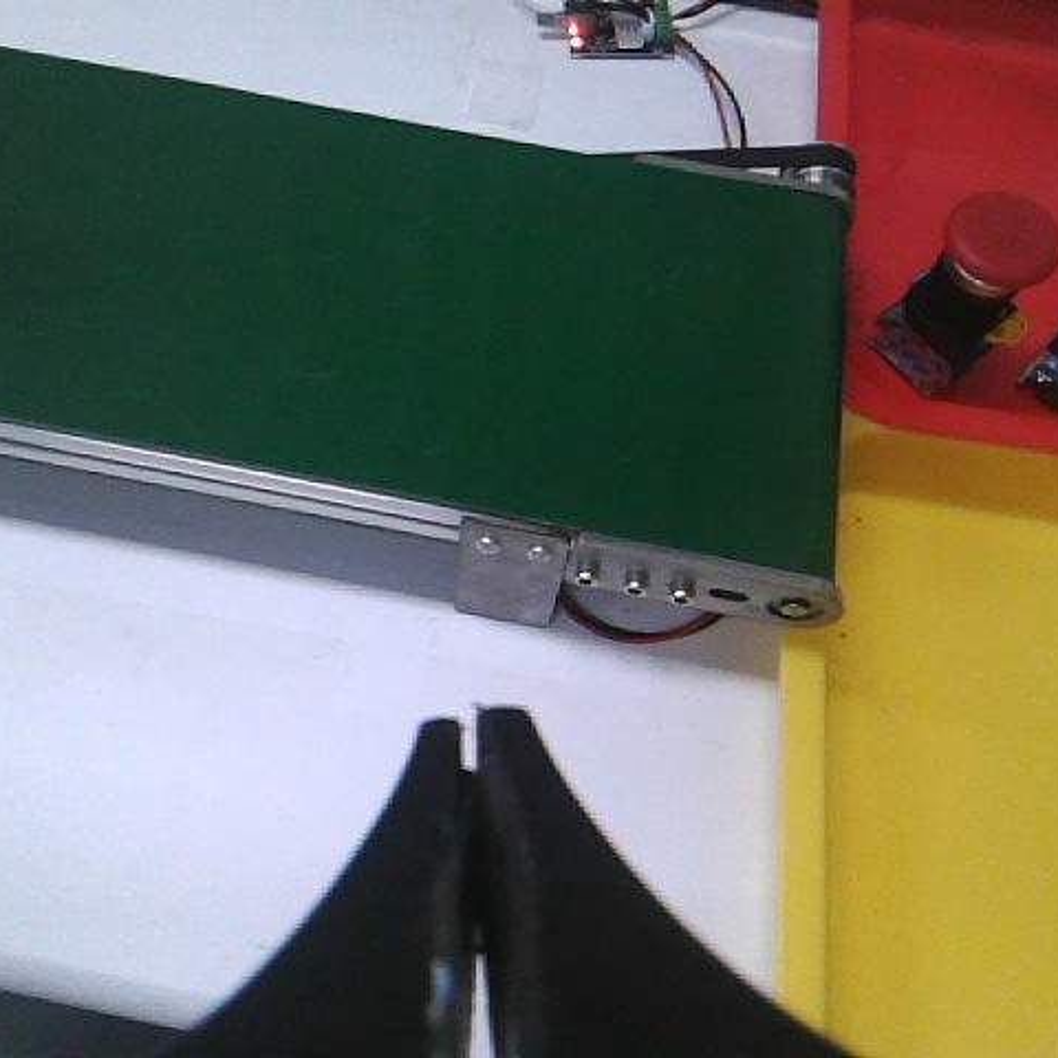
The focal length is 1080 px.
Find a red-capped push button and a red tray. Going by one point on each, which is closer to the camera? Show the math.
Red-capped push button: pixel (1003, 241), depth ≈ 36.2 cm
Red tray: pixel (959, 98), depth ≈ 49.8 cm
Compare the depths: 36.2 < 49.8
Closer to the camera: red-capped push button
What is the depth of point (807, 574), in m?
0.314
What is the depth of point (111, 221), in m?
0.362
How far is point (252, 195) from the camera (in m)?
0.370
